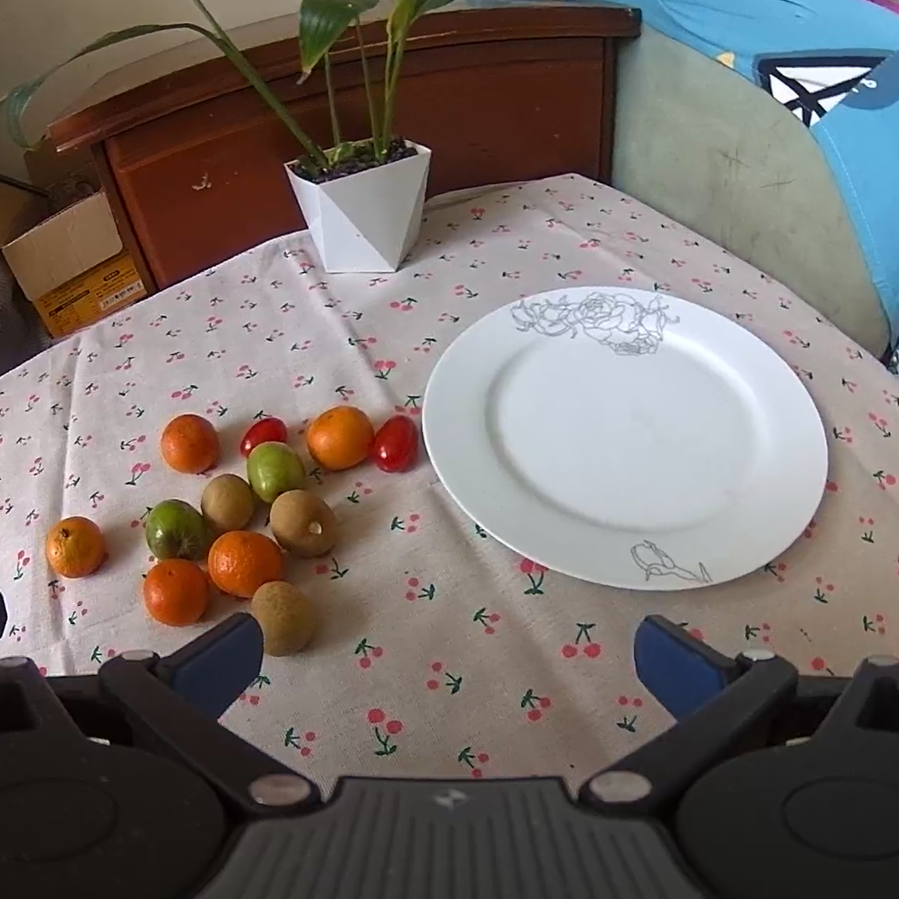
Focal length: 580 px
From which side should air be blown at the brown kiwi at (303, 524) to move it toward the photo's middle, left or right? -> left
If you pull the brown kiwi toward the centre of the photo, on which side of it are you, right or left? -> right
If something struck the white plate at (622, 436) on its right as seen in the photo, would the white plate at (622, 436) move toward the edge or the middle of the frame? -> the middle
